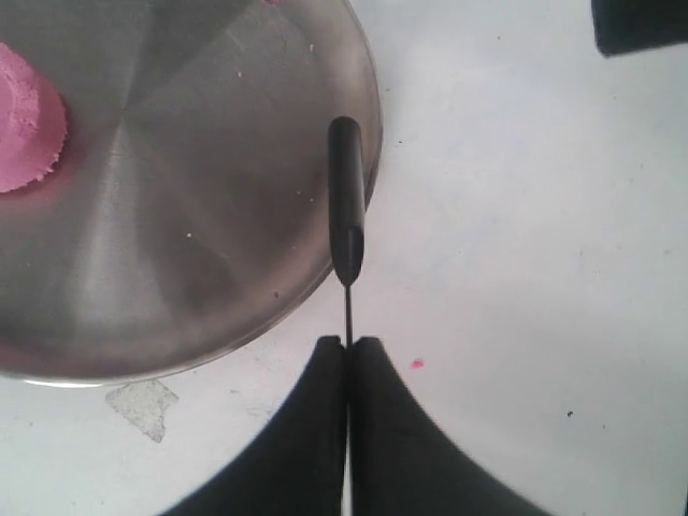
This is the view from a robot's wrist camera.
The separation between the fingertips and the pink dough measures 19.3 centimeters.
